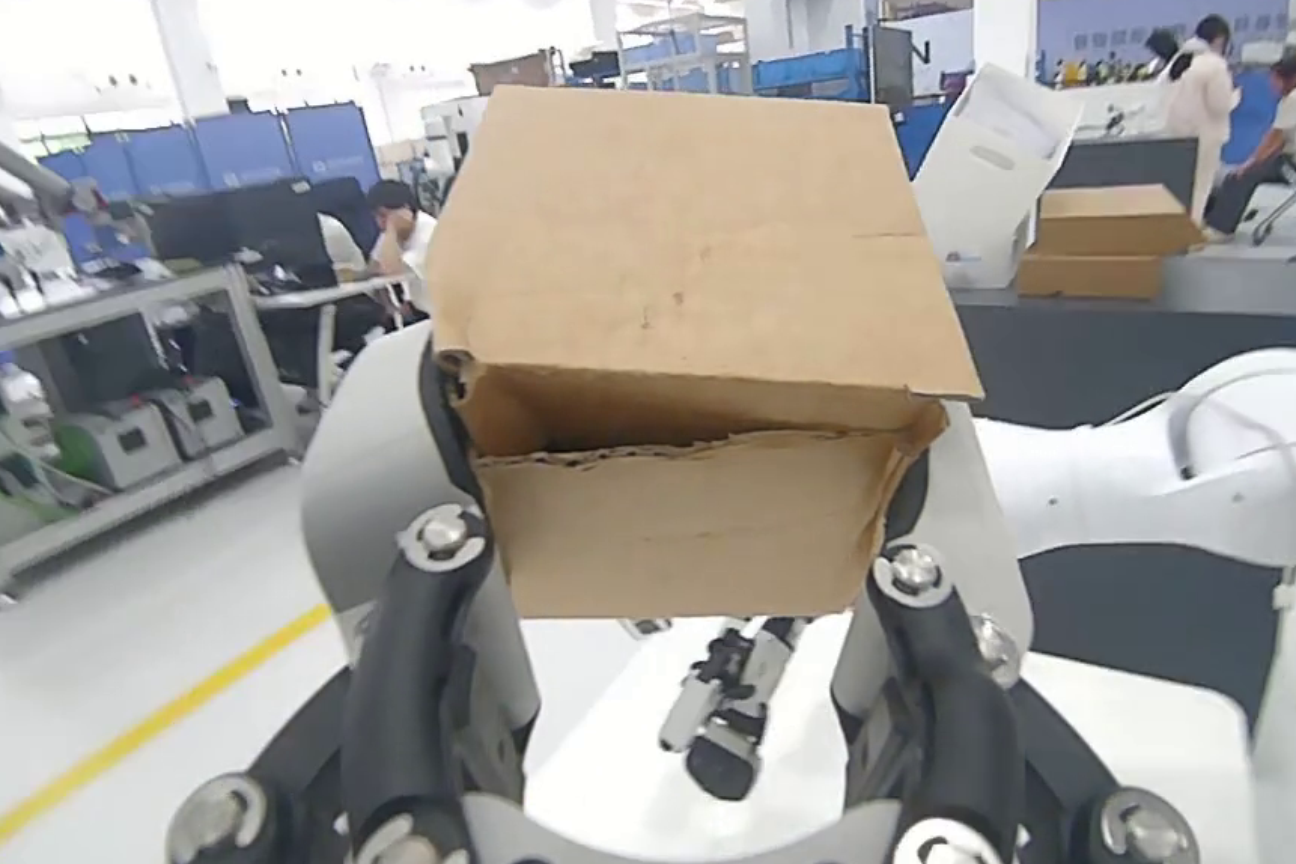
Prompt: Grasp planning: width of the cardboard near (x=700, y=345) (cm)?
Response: 7.6 cm

